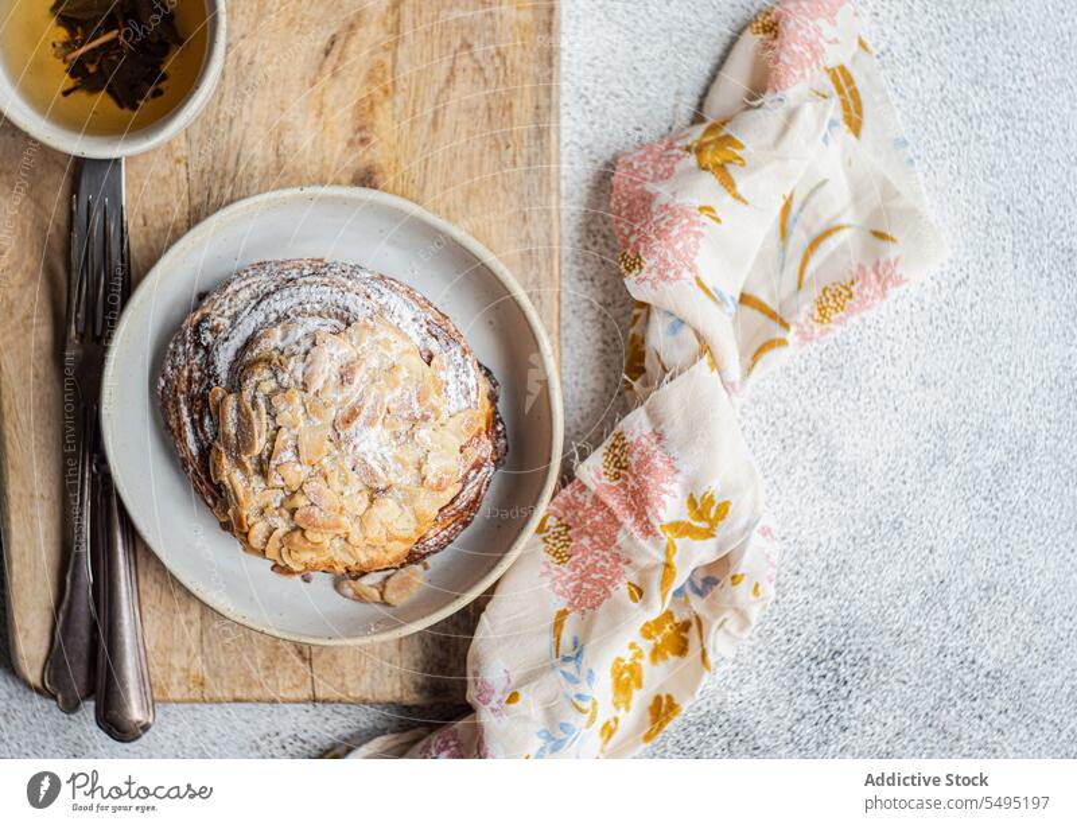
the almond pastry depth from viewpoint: 45.2 cm
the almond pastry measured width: 11.8 cm
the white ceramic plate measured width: 16.8 cm
